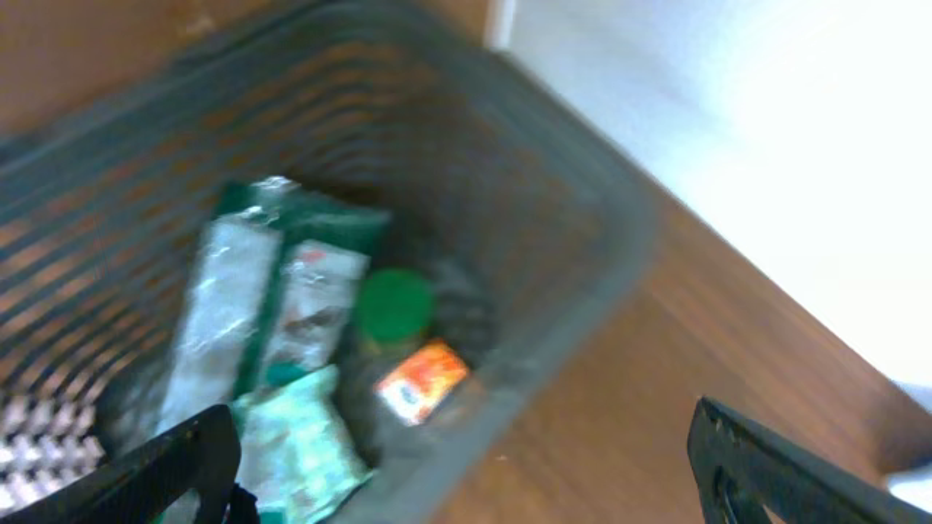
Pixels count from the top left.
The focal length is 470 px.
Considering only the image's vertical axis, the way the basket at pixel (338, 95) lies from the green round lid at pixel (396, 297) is up.
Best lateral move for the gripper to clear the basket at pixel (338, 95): right.
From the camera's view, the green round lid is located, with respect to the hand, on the left.
